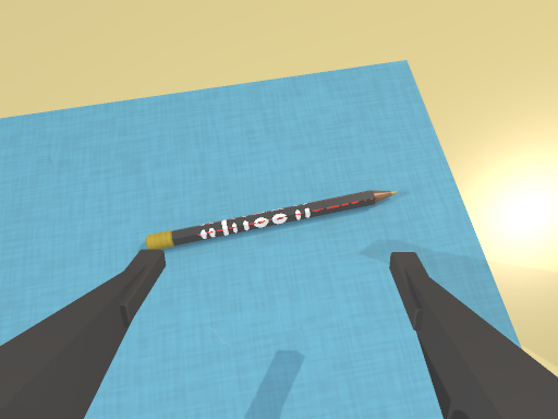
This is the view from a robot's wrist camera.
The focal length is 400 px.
Report the depth value at pixel (239, 110). I need it in mm. Number only.
255
Camera-to-pencil at (265, 219) range? I need it in mm. Number only.
214
For pixel (205, 46) and pixel (456, 192), how much farther from the camera is the first? I need it in mm. Number only.
53
Camera-to-pixel (473, 295) range? I need it in mm. Number only.
202
What's the spatial distance between the pencil at (265, 219) and pixel (39, 178)? I need it in mm. Number only.
140
From the camera, how far is pixel (39, 178)? I need it in mm. Number only.
238
